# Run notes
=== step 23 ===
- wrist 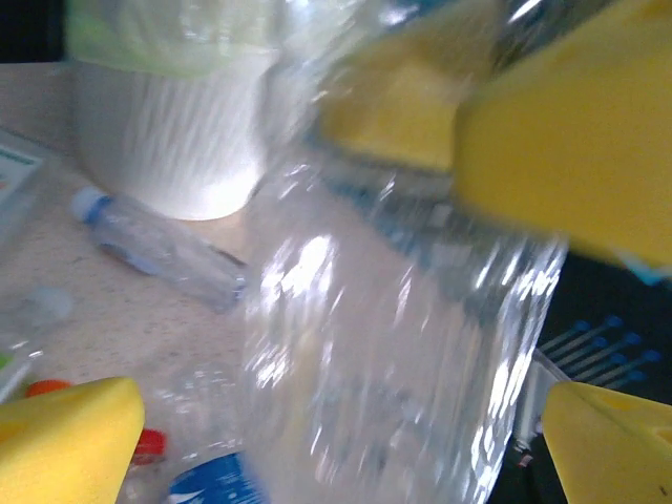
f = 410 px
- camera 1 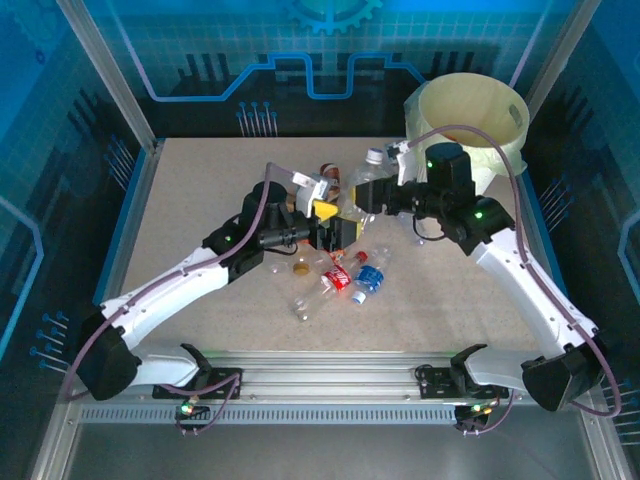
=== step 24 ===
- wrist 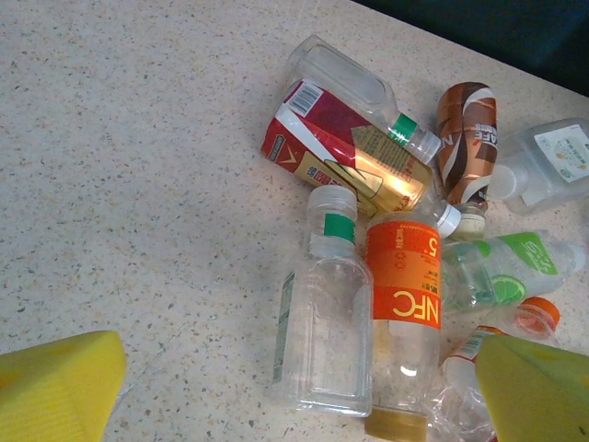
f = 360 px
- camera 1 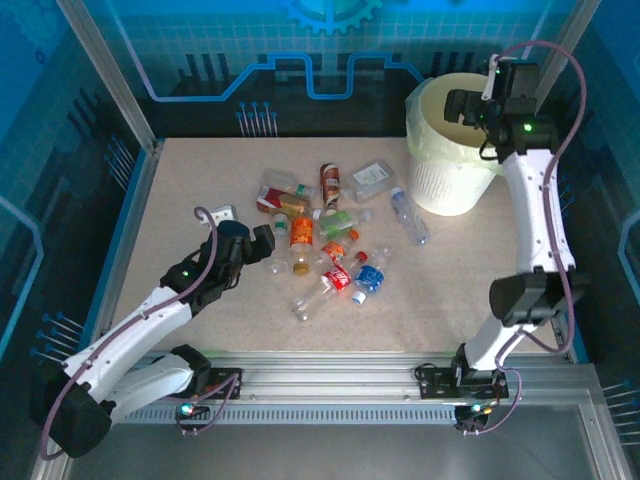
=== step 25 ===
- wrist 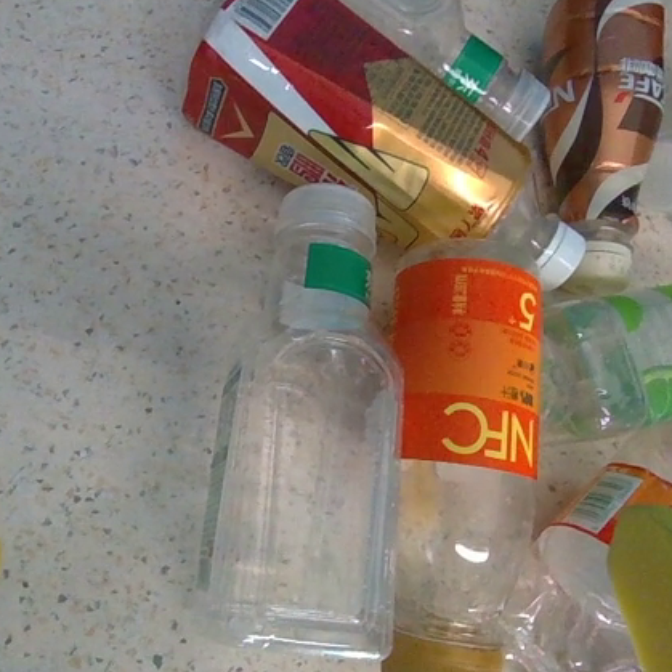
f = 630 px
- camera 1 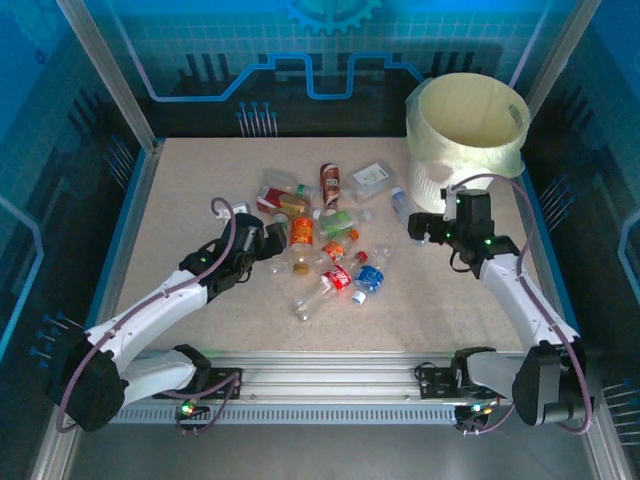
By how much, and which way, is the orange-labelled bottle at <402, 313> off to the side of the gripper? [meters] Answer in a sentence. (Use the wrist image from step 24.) For the fingers to line up with the orange-labelled bottle at <402, 313>, the hand should shift 0.070 m right.
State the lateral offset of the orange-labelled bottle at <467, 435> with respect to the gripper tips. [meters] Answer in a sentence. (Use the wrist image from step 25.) The left/right gap between the gripper fingers and the orange-labelled bottle at <467, 435> measures 0.056 m right.
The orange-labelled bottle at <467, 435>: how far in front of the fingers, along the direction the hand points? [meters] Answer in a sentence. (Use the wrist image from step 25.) Projected onto the approach axis, the distance from the fingertips to the orange-labelled bottle at <467, 435> comes to 0.101 m.
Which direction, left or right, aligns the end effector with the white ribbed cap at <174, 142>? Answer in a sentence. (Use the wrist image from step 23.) Relative to the gripper, the white ribbed cap at <174, 142> is on the left.
